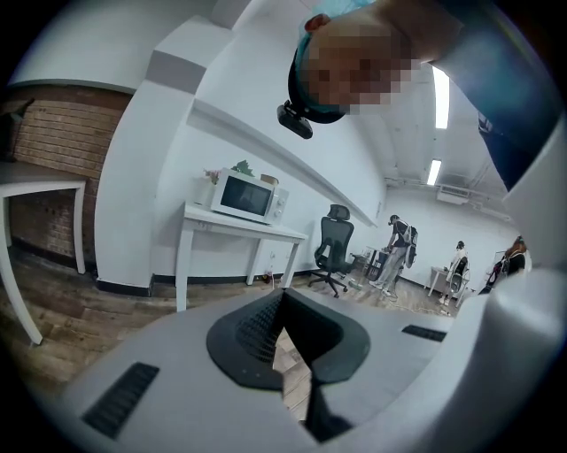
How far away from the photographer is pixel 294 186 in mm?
1559

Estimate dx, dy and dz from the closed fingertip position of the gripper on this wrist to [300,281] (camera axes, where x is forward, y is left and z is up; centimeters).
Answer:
(173.6, -26.4, -77.4)

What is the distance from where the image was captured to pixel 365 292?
1.939m

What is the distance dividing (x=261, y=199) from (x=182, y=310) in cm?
78.1

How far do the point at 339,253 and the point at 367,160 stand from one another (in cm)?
226.4

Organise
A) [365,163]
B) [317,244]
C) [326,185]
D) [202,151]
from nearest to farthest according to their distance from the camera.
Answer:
1. [202,151]
2. [326,185]
3. [317,244]
4. [365,163]

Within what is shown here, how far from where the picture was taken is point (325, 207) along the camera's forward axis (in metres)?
2.060

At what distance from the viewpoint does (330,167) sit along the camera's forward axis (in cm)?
169.1

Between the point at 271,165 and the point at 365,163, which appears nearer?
the point at 271,165

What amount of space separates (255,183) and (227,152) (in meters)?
0.558

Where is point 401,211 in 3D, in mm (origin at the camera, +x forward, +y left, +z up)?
(3641, -4076, 486)

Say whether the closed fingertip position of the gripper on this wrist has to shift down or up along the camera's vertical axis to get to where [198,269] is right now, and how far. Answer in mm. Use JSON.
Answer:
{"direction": "down", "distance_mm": 355}

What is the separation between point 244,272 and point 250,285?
0.168m

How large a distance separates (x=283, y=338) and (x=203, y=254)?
3.164 feet

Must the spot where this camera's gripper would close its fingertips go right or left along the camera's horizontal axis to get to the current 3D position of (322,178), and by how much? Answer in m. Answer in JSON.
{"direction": "right", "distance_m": 0.521}

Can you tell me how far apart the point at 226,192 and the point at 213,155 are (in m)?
0.541

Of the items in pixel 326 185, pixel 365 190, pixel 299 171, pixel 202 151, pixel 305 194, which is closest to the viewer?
pixel 202 151

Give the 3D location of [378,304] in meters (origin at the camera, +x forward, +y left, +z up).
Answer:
(1.577, -1.457, -1.205)

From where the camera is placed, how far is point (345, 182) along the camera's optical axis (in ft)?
6.669

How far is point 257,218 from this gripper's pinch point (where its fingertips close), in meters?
0.711

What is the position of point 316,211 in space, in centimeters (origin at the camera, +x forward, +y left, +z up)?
(194.0, -51.5, 19.9)

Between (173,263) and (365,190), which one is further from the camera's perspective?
(365,190)

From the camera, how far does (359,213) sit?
293.6 centimetres

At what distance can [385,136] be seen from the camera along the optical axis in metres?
2.071

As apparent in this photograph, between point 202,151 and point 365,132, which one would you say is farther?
point 365,132

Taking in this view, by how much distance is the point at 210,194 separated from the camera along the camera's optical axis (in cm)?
101.7

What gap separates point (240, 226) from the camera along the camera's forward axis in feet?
2.090
